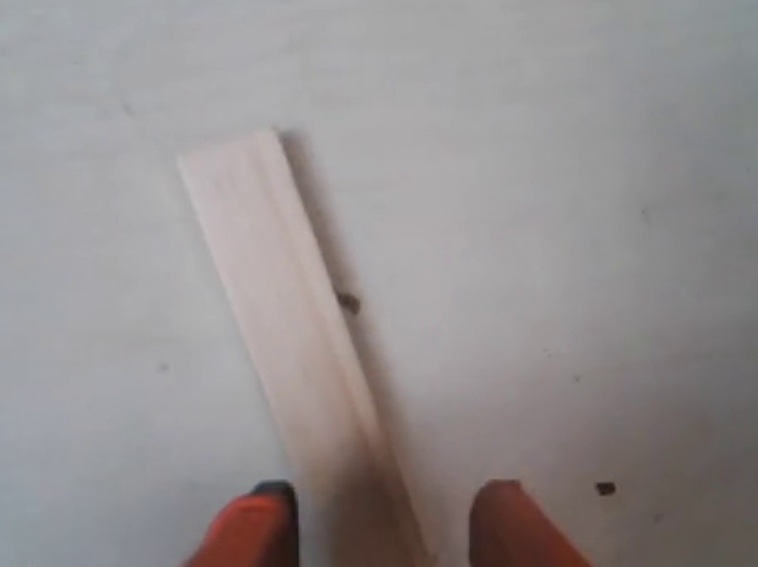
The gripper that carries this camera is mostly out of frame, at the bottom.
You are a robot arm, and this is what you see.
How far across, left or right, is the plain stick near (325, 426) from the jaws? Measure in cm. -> Maybe 1.2 centimeters left.
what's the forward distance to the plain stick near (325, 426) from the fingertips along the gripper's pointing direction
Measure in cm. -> 3.3 centimeters or so.
